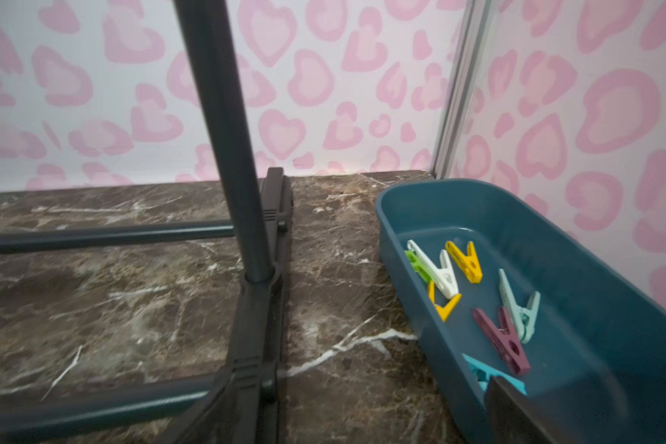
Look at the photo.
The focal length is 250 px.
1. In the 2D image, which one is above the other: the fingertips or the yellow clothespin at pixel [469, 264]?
In the 2D image, the yellow clothespin at pixel [469, 264] is above the fingertips.
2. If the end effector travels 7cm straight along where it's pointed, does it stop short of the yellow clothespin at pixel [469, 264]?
Yes.
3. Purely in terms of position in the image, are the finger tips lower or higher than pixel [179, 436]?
The finger tips are higher in the image.
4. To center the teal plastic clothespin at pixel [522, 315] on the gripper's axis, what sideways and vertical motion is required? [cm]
The sideways and vertical offset from the gripper's axis to the teal plastic clothespin at pixel [522, 315] is 14.3cm right and 8.0cm down.
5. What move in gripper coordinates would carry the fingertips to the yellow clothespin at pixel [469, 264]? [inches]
In the end effector's own frame, reaching the yellow clothespin at pixel [469, 264] takes a move of 4.5in right, 2.6in down and 6.5in forward.
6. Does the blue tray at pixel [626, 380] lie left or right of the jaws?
Right.
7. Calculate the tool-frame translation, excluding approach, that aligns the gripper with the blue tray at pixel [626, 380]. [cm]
The alignment correction needed for the blue tray at pixel [626, 380] in the gripper frame is 19.6cm right and 9.0cm down.
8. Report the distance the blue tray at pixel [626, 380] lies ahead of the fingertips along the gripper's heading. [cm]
About 6.1cm along the axis.
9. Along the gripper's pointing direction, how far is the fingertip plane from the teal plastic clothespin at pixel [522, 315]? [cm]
The teal plastic clothespin at pixel [522, 315] is 11.1cm ahead.
